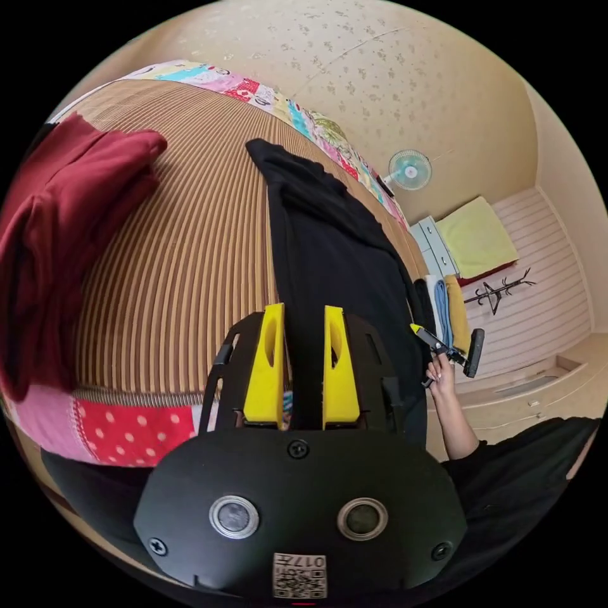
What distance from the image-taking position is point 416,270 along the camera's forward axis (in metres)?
0.927

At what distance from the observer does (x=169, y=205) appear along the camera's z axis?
0.504 feet

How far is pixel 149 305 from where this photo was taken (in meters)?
0.123

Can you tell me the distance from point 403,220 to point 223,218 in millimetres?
1621

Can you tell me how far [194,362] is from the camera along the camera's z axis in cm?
13.5

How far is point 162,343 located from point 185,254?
0.093 m

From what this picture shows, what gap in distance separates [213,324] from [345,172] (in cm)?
92.5

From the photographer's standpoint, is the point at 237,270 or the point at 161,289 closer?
the point at 161,289

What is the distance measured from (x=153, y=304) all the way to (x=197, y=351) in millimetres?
59

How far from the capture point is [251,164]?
0.268 meters

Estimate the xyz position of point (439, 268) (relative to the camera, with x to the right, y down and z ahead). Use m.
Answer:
(1.745, -0.547, 1.912)

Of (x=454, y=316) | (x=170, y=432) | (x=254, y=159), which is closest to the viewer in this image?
(x=170, y=432)

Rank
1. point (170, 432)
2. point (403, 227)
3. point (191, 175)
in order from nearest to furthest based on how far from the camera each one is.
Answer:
1. point (170, 432)
2. point (191, 175)
3. point (403, 227)

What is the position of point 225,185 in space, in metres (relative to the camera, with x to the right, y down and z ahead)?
(-0.120, -0.186, 0.214)

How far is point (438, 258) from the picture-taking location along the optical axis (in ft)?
6.328

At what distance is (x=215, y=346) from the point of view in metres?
0.152

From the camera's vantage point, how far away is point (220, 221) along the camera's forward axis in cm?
19.4

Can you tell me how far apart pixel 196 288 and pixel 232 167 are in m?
0.237

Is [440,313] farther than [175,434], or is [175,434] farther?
[440,313]

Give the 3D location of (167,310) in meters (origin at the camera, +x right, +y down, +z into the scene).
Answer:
(-0.125, 0.000, 0.133)

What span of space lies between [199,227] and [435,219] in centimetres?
310.7

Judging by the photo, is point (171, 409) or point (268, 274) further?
point (268, 274)

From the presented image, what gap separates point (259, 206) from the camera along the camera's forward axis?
9.78 inches
